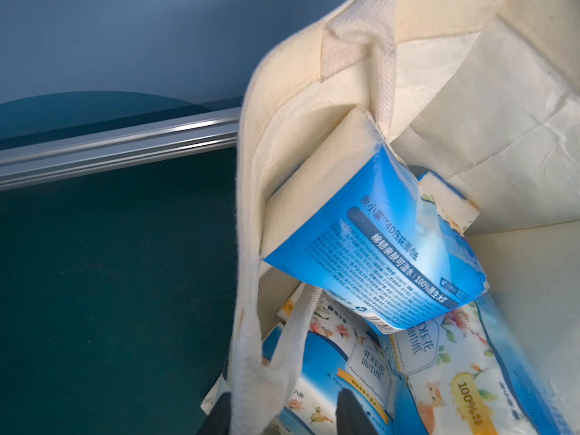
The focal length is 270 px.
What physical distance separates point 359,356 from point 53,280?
396mm

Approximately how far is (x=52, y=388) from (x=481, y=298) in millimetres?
480

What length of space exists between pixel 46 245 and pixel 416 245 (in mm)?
453

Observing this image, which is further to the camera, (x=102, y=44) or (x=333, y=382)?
(x=102, y=44)

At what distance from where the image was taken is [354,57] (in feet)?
0.412

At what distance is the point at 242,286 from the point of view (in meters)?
0.083

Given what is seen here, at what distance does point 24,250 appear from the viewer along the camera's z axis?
1.182 ft

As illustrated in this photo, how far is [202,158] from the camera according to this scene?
0.396 metres

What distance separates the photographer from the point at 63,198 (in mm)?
376

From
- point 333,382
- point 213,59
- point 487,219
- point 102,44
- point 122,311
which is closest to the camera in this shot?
point 333,382

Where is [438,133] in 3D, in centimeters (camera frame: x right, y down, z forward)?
(11.4, -6.0, 21.5)

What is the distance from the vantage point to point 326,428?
199mm

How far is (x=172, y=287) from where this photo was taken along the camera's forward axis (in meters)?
0.358

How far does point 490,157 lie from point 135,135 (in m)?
0.371

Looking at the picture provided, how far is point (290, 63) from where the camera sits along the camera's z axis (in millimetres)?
107

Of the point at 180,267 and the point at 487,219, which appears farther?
the point at 180,267

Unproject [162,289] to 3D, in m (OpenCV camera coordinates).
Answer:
(-0.170, 0.091, 0.357)

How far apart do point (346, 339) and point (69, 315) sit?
358 millimetres

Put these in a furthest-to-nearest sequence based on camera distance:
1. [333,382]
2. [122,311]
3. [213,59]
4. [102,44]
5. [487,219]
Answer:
[122,311] → [213,59] → [102,44] → [487,219] → [333,382]

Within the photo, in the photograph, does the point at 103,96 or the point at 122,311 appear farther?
the point at 122,311

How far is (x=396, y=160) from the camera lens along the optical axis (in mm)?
141

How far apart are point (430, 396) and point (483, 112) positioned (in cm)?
17.2

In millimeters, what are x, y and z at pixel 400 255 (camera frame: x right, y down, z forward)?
(56, 18, 139)
